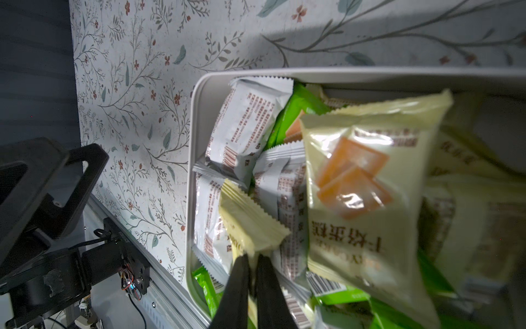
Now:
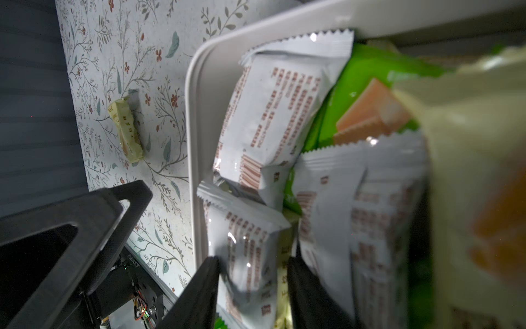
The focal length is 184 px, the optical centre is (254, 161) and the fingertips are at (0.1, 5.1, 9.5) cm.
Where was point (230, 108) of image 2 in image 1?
[220, 115]
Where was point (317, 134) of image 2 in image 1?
[275, 138]
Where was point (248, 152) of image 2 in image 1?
[228, 144]
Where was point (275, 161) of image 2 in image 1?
[245, 152]
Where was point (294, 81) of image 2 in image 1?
[260, 103]
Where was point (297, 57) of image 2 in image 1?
[264, 87]
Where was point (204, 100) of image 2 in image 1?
[203, 107]
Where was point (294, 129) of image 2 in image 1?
[258, 133]
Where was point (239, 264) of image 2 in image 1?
[214, 213]
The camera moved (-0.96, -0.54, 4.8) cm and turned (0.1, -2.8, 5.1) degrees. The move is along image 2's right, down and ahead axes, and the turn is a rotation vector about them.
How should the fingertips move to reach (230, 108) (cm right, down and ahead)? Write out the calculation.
In image 1: (220, 115)
Lens distortion: small, but non-square pixels can throw off triangulation
Depth: about 9.2 cm
Right of the camera: about -1.2 cm
Down from the camera: about -2.4 cm
Offset = (right, down, depth) - fingertips = (-1.2, -2.4, 9.2) - (0.1, 5.1, 9.5) = (-1.3, -7.5, -0.3) cm
If I closed now, would that point be between the fingertips? no
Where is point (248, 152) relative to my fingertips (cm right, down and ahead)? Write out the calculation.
In image 1: (228, 144)
Lens distortion: small
Without the rotation = (228, 144) rotated by (-0.1, 2.8, -5.1) degrees = (236, 146)
Shift in x = 236 - 248 = -12 px
Pixels from centre = 236 - 254 = -18 px
Depth = (focal length * move right - pixels from centre * move ahead) / shift = (184 * (-0.96) - (-18) * 4.8) / (-12) = (-176.64 - (-86.4)) / (-12) = -90.24 / (-12) = 7.5 cm
Right of the camera = (x - centre x) * depth / focal length = (248 - 254) * 7.5 / 184 = -0.2 cm
Down from the camera = (y - centre y) * depth / focal length = (152 - 161) * 7.5 / 184 = -0.4 cm
Offset = (right, down, depth) - fingertips = (-0.2, -0.4, 7.5) - (0.1, 5.1, 9.5) = (-0.3, -5.5, -2.0) cm
If I closed now, would that point be between the fingertips? no
